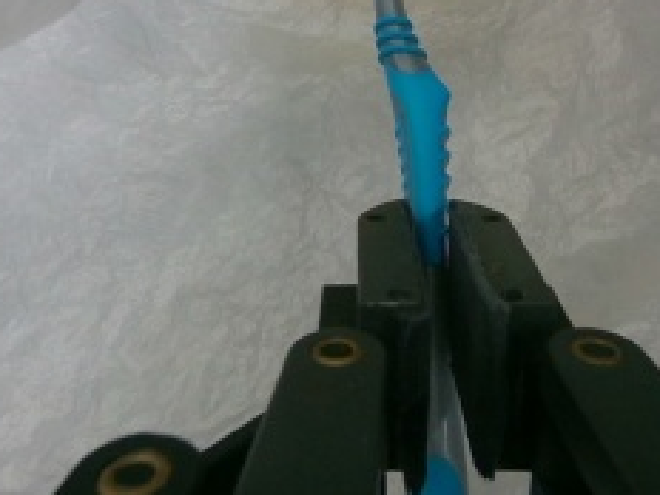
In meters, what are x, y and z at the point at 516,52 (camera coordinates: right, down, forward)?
(0.056, -0.059, 0.179)

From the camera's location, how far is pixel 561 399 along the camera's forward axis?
64 mm

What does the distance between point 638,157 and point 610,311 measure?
4.6 centimetres

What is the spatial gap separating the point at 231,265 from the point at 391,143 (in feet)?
0.180

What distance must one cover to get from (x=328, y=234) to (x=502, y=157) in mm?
53

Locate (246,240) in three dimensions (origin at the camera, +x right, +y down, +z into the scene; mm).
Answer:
(-22, -2, 165)

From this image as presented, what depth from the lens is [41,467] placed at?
5.89 inches

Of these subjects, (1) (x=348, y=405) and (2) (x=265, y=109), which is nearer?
(1) (x=348, y=405)

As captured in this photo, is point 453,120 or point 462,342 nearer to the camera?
point 462,342

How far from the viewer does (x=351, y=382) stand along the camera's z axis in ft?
0.219

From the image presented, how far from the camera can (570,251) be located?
0.517ft

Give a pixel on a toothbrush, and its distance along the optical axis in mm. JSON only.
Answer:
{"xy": [422, 132], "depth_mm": 92}

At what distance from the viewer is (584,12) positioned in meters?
0.183

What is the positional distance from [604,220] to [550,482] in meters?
0.107

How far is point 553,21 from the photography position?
0.183 m

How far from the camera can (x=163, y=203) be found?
170mm

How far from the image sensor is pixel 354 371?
6.9 cm
